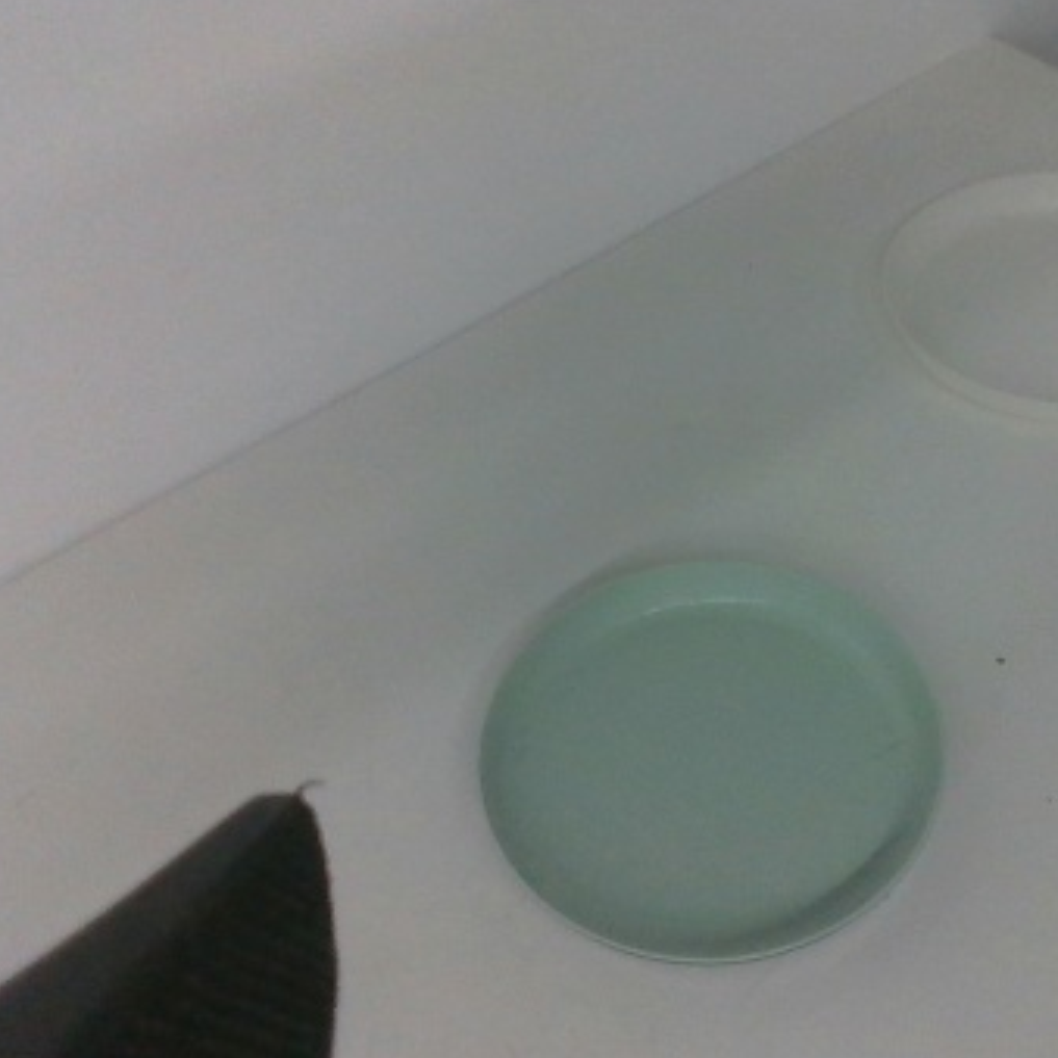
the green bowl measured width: 19cm
